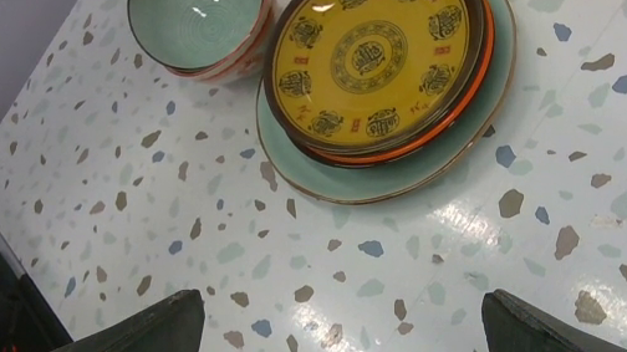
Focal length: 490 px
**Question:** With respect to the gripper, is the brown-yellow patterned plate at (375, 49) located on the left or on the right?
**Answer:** Right!

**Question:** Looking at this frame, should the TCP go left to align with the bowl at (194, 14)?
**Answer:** yes

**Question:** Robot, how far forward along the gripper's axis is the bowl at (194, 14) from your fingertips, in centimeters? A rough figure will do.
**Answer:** Roughly 32 centimeters ahead of the tips.

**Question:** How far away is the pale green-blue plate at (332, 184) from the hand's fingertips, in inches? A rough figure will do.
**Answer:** approx 8 inches

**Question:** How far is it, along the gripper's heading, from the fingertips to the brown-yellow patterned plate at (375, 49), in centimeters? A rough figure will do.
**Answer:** That'd be 23 centimeters.

